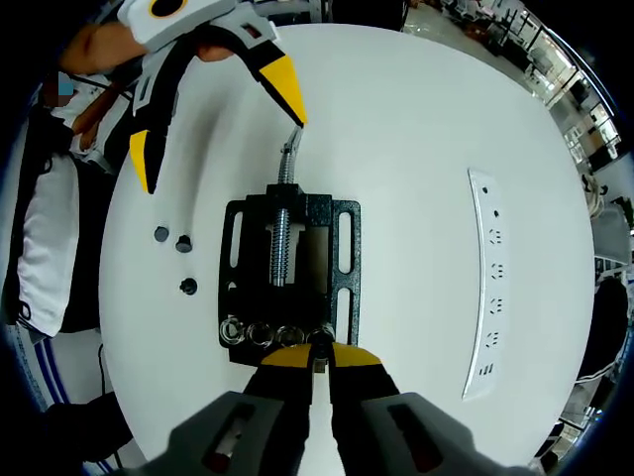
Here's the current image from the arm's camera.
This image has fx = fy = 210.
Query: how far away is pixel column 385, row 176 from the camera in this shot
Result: Around 21.0 cm.
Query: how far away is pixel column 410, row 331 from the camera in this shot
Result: Around 18.2 cm.
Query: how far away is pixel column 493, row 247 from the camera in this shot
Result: Around 19.2 cm.
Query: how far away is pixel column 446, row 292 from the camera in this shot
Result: Around 18.7 cm.
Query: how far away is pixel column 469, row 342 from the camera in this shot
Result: Around 17.6 cm.
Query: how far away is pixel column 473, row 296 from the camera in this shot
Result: Around 18.5 cm.
